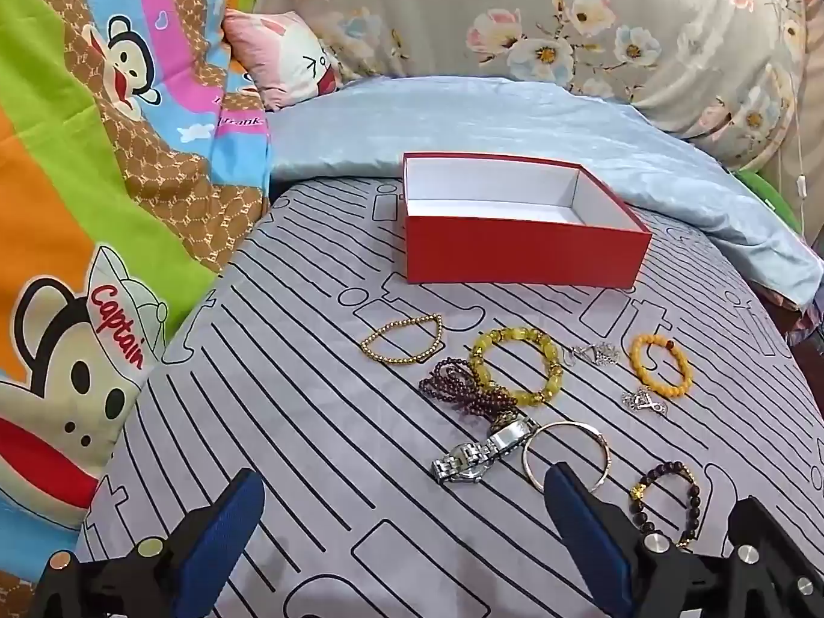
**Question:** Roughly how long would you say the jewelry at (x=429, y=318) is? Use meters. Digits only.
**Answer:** 0.061

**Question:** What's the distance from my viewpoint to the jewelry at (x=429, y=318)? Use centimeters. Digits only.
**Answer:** 28.8

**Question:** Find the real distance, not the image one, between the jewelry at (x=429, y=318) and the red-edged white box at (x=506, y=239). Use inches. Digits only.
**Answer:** 3.6

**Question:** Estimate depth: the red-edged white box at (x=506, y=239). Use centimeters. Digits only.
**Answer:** 28.3

